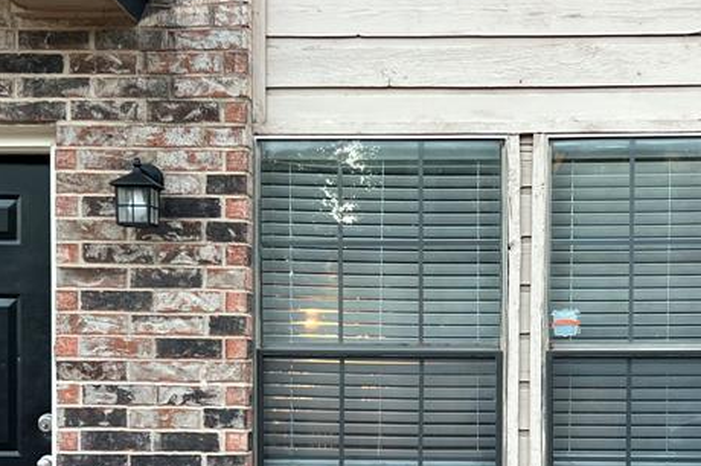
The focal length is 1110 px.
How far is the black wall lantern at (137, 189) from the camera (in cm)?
396.7
